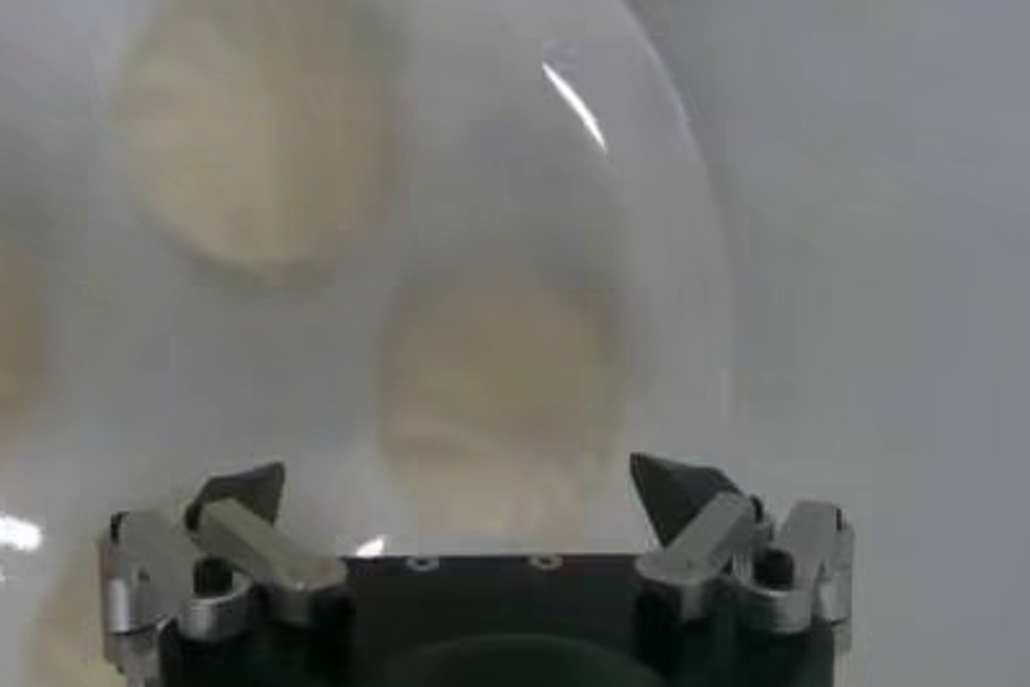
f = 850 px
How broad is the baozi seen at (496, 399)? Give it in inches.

The baozi seen at (496, 399): about 3.0 in.

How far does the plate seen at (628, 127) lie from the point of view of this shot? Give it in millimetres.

276 mm or so.

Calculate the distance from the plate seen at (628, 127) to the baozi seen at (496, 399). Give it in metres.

0.098 m or so.

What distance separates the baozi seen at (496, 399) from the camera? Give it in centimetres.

It's roughly 27.3 cm from the lens.

